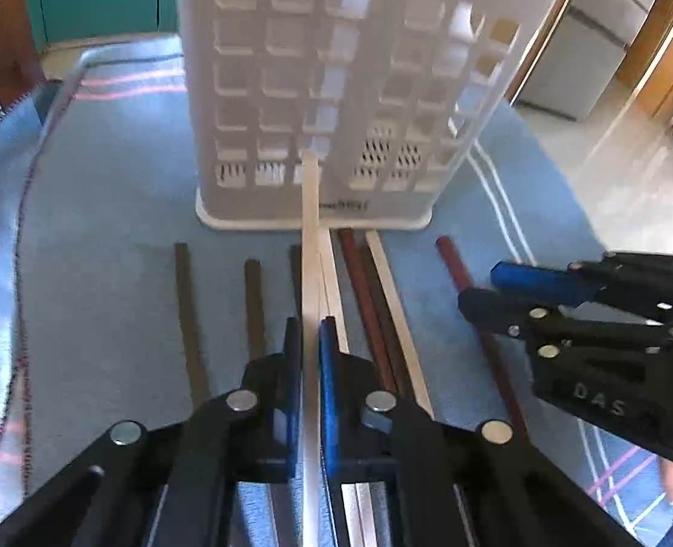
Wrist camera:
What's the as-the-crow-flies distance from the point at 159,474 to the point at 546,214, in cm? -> 26.9
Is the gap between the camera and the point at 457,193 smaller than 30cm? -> yes
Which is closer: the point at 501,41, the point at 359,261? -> point at 501,41
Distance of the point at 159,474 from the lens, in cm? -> 6.4
